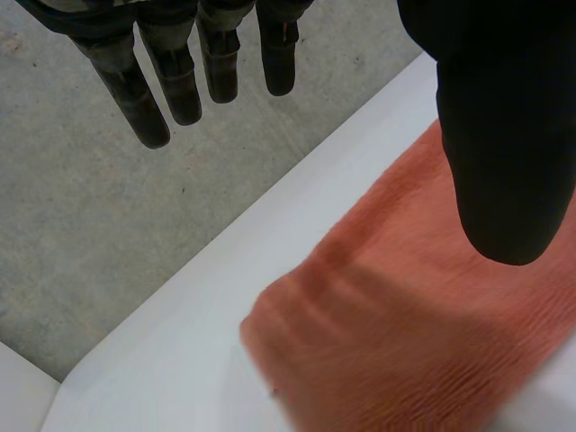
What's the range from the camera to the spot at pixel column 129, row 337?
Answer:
Around 51.2 centimeters.
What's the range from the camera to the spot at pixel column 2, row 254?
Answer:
Around 53.0 centimeters.
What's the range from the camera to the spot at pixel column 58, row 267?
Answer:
Around 55.9 centimeters.
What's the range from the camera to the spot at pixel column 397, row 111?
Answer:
Around 57.4 centimeters.
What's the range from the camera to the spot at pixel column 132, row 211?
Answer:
Around 58.8 centimeters.
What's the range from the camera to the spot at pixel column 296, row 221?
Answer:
Around 47.2 centimeters.
